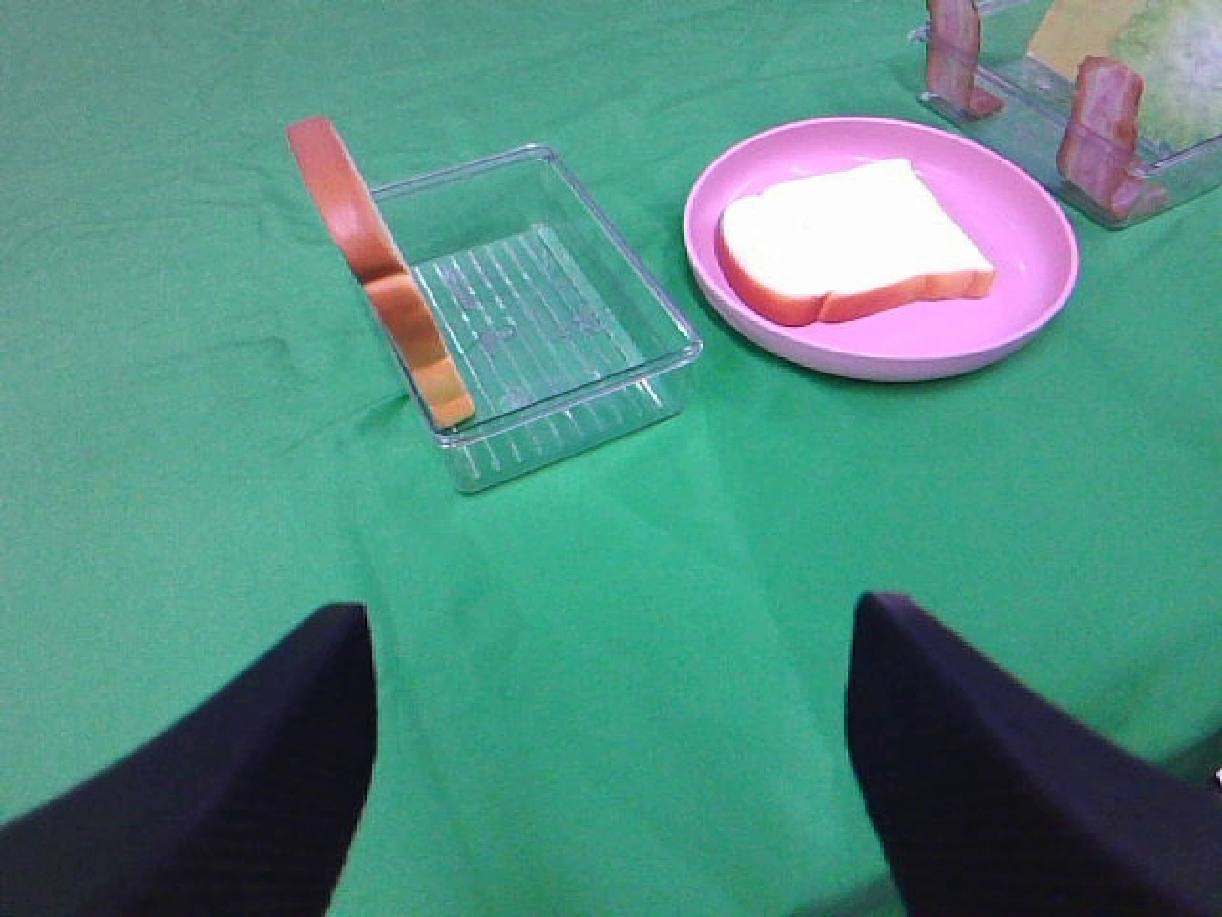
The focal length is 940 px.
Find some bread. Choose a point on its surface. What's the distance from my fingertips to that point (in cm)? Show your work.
Where the fingertips would meet: pixel (606, 664), depth ≈ 12.1 cm
Bread: pixel (854, 243), depth ≈ 52.0 cm
Forward = object depth − fingertip depth = 52.0 − 12.1 = 39.9 cm
Right of the fingertips ≈ 13.6 cm
Down from the fingertips ≈ -12.7 cm
Total distance = √(forward² + right² + down²) = √(39.9² + 13.6² + (-12.7)²) = 44.0 cm
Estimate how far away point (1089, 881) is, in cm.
6.6
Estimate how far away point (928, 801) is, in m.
0.097
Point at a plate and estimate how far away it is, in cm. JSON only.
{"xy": [1012, 218], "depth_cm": 54.6}
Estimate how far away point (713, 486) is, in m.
0.444
